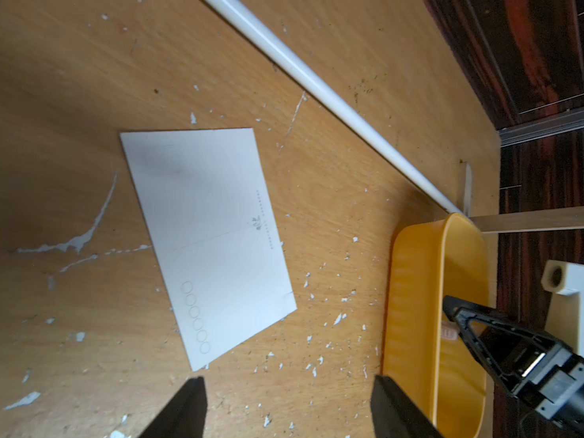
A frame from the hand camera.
Approach-axis distance from fingertips to the yellow tray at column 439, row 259, please. Use m. A rough figure will do. Return JSON. -> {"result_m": 0.17}
On which side, left or right, of the fingers is the yellow tray? Return JSON. -> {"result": "right"}
